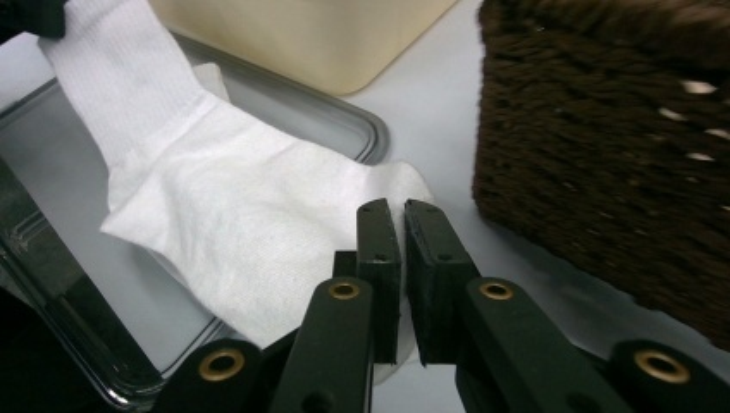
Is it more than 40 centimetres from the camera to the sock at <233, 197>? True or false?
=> false
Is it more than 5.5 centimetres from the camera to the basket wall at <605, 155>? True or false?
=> true
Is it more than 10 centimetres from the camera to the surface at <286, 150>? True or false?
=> true
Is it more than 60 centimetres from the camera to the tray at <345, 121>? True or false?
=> false
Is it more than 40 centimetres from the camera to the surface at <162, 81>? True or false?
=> false
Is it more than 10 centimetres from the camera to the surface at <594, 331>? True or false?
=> true
